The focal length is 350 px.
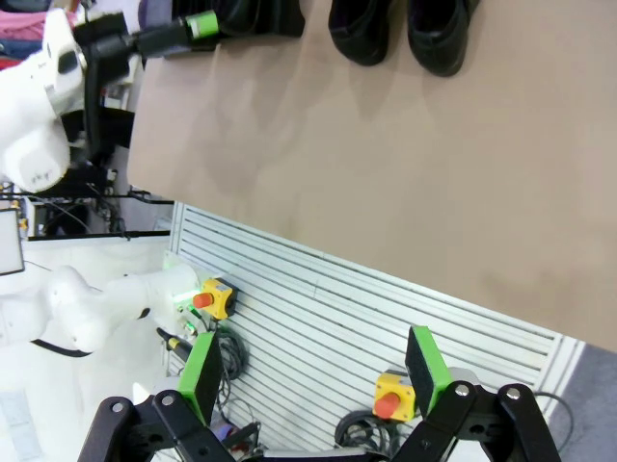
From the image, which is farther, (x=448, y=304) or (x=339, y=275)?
(x=339, y=275)

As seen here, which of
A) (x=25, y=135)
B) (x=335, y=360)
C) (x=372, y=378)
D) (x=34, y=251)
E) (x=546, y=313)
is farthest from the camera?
(x=34, y=251)

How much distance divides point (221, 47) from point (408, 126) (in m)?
0.460

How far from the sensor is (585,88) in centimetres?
31.6

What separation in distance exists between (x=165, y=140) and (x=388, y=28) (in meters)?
0.577

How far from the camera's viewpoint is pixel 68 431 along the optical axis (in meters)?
0.927

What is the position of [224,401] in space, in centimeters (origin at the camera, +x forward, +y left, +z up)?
(89.9, 23.9, -46.6)

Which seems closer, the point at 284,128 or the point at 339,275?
the point at 284,128

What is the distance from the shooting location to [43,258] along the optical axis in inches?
33.25

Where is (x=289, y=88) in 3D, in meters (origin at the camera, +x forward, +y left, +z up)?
(0.571, 0.033, 0.260)

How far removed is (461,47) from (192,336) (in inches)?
35.20

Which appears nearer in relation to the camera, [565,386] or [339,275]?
[565,386]

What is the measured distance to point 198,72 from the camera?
0.708 metres

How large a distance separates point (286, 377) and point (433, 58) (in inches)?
28.48

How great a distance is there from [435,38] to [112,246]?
111.7 cm

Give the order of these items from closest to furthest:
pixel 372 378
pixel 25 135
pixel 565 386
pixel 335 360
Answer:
1. pixel 25 135
2. pixel 565 386
3. pixel 372 378
4. pixel 335 360

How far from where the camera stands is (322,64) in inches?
20.91

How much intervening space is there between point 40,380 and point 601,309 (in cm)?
140.7

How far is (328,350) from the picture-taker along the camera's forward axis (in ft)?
2.364

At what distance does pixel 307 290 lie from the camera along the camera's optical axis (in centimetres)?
74.3

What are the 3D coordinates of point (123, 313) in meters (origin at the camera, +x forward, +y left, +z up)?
(0.737, 0.437, -0.179)

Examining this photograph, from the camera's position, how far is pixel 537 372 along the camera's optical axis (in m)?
0.481

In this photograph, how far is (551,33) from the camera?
329mm
